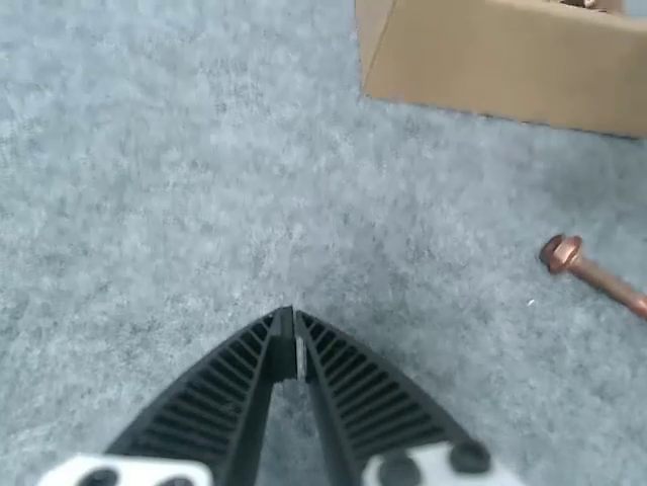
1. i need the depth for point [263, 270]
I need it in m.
0.192 m.
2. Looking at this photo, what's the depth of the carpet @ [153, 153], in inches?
8.2 in.
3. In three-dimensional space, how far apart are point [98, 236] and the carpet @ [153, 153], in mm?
47 mm.
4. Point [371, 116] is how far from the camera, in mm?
248 mm.
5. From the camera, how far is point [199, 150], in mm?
214 mm.
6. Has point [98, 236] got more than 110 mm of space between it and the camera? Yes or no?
Yes.
